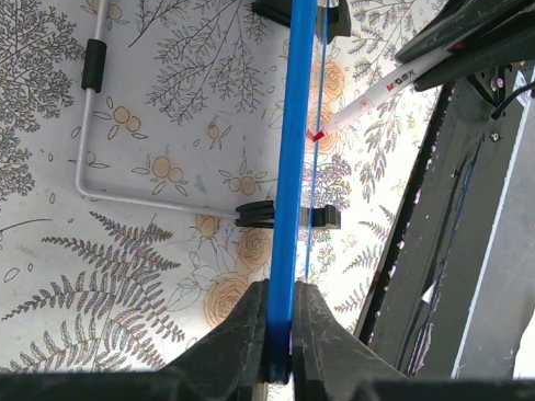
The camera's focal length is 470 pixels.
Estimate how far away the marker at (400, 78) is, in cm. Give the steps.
Physical size ≈ 7.5 cm
Endpoints: (317, 134), (447, 47)
Size in pixels = √((447 − 317)² + (134 − 47)²) = 156 px
Distance from the camera = focal length × physical size ÷ size in pixels = 470 × 7.5 ÷ 156 = 22.6 cm
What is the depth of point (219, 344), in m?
0.092
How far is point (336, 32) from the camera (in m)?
0.344
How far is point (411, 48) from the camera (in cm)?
22.0
